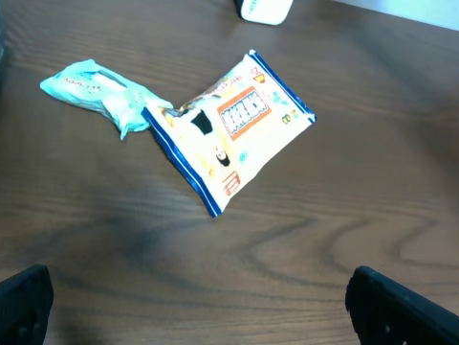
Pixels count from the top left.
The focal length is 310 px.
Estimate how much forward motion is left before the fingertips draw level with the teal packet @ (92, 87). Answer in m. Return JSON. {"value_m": 0.272}
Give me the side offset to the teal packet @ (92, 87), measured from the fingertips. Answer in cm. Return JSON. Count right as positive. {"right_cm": -11.5}
